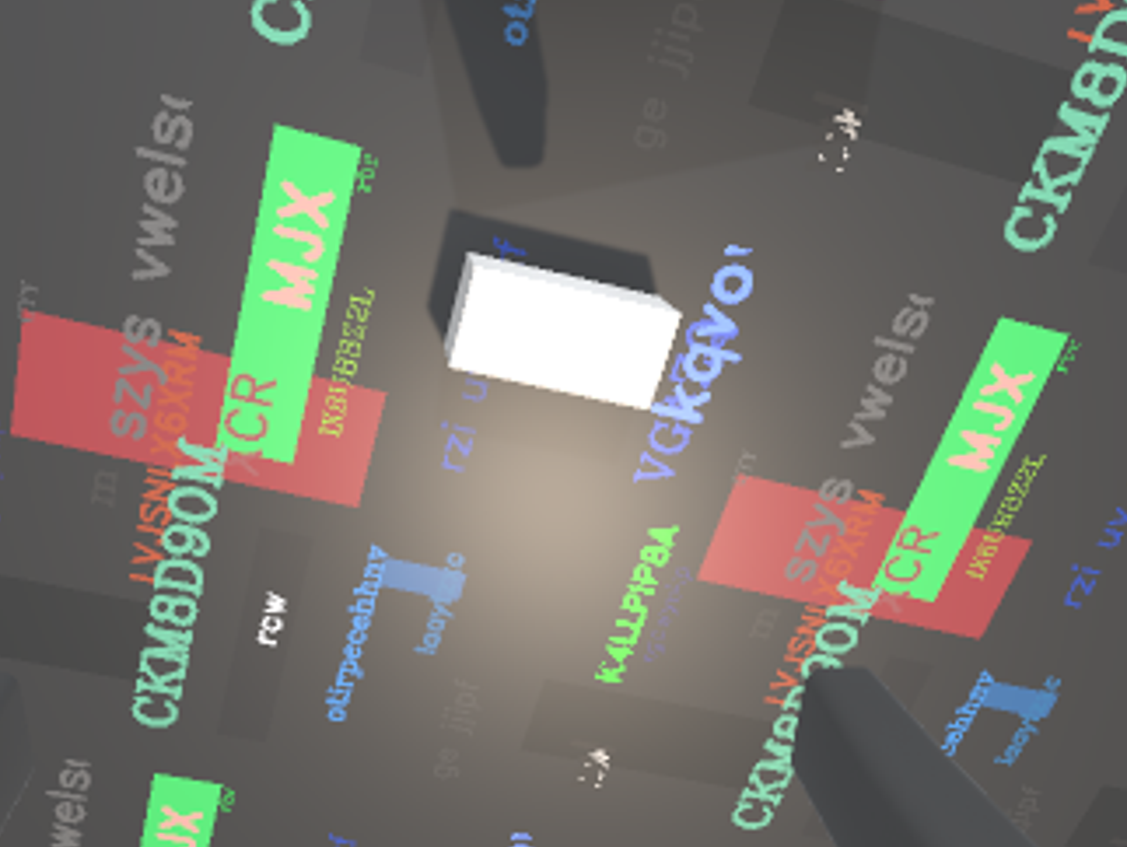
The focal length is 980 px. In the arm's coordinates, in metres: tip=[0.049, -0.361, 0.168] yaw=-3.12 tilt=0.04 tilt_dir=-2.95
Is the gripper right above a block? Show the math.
Block: pixel (558, 330)
Going straight down, the gripper lands at: (396, 411)
Offset right in the image ≈ 0.038 m
Offset up in the image ≈ 0.027 m
Image right, in the arm's axes = (cos(yaw), sin(yaw)) = (cos(-3.12), sin(-3.12)) = (-1.000, -0.022)
Image up, in the arm's axes = (-sin(yaw), cos(yaw)) = (0.022, -1.000)
Move = offset right × image right + offset up × image up = 0.038 × (-1.000, -0.022) + 0.027 × (0.022, -1.000) = (-0.037, -0.028) m
Goal = tip + move = (0.049, -0.361) + (-0.037, -0.028) = (0.012, -0.389) m
Length of the move = √((-0.037)² + (-0.028)²) = 0.046 m
Lined up (within 0.02 m)? 0.046 ≥ 0.02, so no
